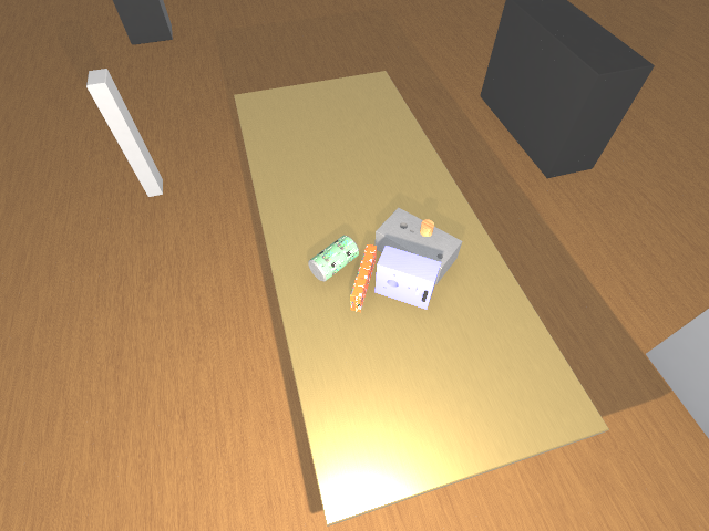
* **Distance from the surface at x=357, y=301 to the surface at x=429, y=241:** 9.6 inches
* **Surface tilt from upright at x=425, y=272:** 89 degrees
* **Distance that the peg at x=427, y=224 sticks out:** 1.2 inches
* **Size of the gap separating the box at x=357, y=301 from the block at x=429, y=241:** 1.4 inches
